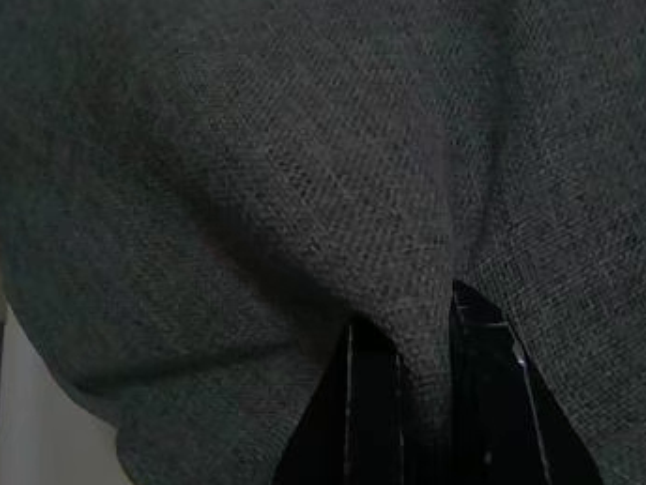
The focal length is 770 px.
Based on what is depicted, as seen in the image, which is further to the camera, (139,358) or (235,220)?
(139,358)

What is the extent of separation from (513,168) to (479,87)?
0.013 m

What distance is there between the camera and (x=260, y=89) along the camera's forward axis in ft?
0.329

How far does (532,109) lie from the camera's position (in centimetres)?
11.0

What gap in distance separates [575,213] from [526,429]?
0.134 ft

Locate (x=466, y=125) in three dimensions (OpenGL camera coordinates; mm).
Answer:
(21, 17, -109)

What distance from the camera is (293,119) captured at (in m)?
0.097

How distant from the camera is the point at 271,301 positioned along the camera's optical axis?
0.106 meters

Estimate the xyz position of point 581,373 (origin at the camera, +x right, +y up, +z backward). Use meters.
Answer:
(0.034, -0.017, -0.100)

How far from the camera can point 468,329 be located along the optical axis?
3.35 inches

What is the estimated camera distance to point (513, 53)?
0.113 meters

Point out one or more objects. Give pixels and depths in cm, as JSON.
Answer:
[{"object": "fabric", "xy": [414, 217], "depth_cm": 9.0}]

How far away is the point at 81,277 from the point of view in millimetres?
123

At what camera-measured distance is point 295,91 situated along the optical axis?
0.329 feet

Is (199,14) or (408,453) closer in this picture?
(408,453)

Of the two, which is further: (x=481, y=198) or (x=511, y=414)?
(x=481, y=198)

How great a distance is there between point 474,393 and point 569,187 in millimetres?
41
